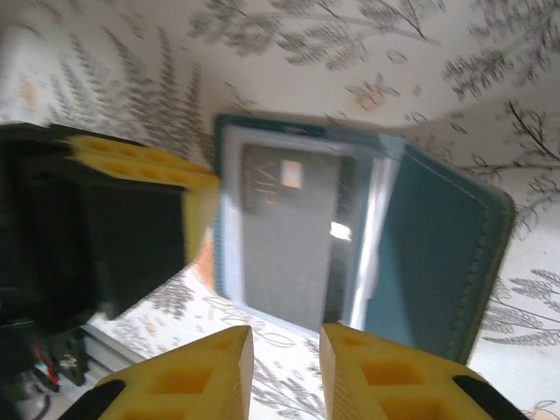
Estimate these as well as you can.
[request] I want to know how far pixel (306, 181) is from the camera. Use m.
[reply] 0.144 meters
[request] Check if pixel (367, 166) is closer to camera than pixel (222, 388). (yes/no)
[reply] No
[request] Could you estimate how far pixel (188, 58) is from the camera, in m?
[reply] 0.167 meters
